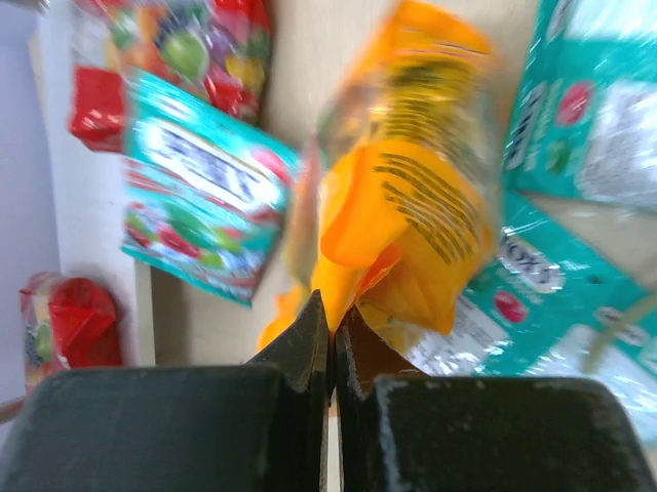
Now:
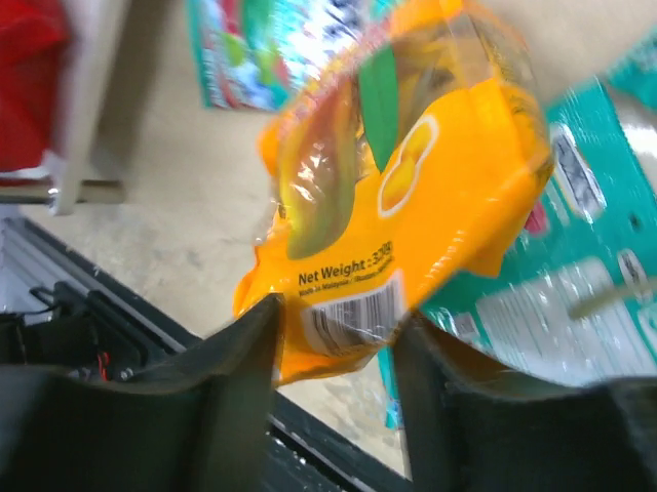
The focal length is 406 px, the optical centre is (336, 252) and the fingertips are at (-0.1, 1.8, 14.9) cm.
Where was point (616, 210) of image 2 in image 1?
[576, 277]
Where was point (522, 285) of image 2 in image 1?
[533, 371]
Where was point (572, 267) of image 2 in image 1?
[563, 337]
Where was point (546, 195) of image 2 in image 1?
[513, 288]
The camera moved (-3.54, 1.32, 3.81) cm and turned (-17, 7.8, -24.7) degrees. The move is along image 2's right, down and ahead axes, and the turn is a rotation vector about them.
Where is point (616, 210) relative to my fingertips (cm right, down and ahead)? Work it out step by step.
In image 1: (576, 277)
Lens distortion: small
Corrected for the turn = (576, 277) rotated by (17, -7.8, 24.7) degrees = (501, 242)
Parallax in x = 501 - 616 = -115 px
Pixels from centre = 501 - 336 = 165 px
Depth = (focal length × move right - pixels from centre × move ahead) / parallax = (406 × (-3.54) - 165 × 3.81) / (-115) = (-1437.24 - 628.65) / (-115) = -2065.89 / (-115) = 18.0 cm
Right of the camera ≈ 12.6 cm
Down from the camera ≈ -1.9 cm
From the fingertips = (right, down, depth) - fingertips = (12.6, -1.9, 18.0) - (-0.1, 1.8, 14.9) = (12.7, -3.7, 3.1) cm
Between the fingers? no
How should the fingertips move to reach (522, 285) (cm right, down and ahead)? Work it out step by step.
In image 1: (533, 371)
Lens distortion: small
Corrected for the turn = (533, 371) rotated by (17, -7.8, 24.7) degrees = (425, 300)
Parallax in x = 425 - 522 = -97 px
Pixels from centre = 425 - 336 = 89 px
Depth = (focal length × move right - pixels from centre × move ahead) / parallax = (406 × (-3.54) - 89 × 3.81) / (-97) = (-1437.24 - 339.09) / (-97) = -1776.33 / (-97) = 18.3 cm
Right of the camera = (x - centre x) × depth / focal length = (522 - 336) × 18.3 / 406 = 8.4 cm
Down from the camera = (y - centre y) × depth / focal length = (285 - 252) × 18.3 / 406 = 1.5 cm
From the fingertips = (right, down, depth) - fingertips = (8.4, 1.5, 18.3) - (-0.1, 1.8, 14.9) = (8.5, -0.3, 3.4) cm
Between the fingers? no
